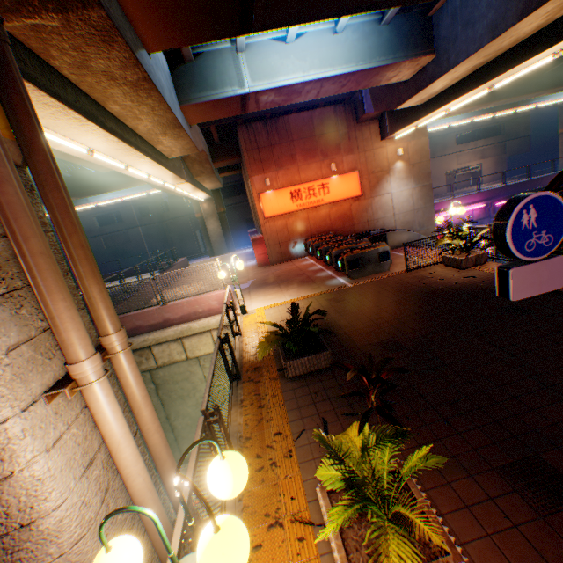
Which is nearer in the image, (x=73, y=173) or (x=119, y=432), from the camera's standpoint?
(x=119, y=432)

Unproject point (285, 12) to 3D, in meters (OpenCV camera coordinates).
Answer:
(0.09, -6.02, 6.31)

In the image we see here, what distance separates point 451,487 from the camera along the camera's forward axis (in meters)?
3.31

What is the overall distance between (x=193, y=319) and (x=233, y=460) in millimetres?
9889

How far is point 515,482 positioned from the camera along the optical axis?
3.21 metres

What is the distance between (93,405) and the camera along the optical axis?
230 cm

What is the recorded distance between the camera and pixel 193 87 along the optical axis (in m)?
9.76

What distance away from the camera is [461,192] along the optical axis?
43375mm

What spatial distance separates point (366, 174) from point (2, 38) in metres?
19.1

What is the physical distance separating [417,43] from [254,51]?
19.8 feet

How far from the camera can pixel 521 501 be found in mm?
3025

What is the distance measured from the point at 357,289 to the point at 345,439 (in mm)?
8062

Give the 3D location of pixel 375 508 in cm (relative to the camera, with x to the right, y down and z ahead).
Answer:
(84, 203, 251)

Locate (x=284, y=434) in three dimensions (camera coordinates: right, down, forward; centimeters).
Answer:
(5, 252, 465)

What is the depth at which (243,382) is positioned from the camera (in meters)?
6.40

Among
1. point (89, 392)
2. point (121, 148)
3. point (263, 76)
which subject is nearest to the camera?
point (89, 392)

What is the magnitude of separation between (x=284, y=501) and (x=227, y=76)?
11.9m

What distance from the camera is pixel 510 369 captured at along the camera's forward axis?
4926mm

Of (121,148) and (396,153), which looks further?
(396,153)

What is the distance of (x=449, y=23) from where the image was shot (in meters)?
9.59

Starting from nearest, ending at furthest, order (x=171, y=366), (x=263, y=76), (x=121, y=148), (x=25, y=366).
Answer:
(x=25, y=366) < (x=121, y=148) < (x=263, y=76) < (x=171, y=366)

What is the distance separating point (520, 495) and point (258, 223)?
20289mm
